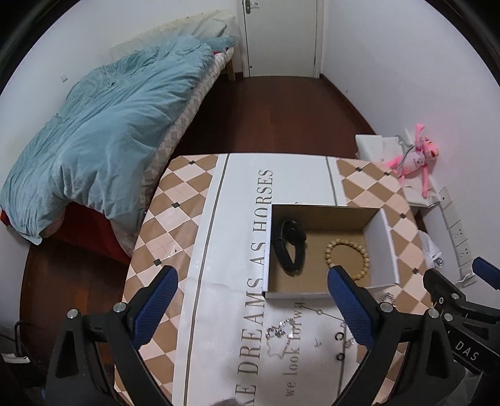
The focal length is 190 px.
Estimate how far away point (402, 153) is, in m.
0.726
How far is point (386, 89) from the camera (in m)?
0.779
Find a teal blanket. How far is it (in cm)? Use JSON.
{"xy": [106, 154], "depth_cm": 29.9}
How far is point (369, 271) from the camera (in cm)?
25.8
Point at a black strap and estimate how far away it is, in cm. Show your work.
Location: (289, 230)
Edge pixels: (287, 271), (289, 219)
Size in pixels = sqrt((289 - 287)^2 + (271 - 219)^2) = 52 px
True size: about 7.6 cm
Depth = focal length * true size / size in pixels = 190 * 7.6 / 52 = 27.8 cm
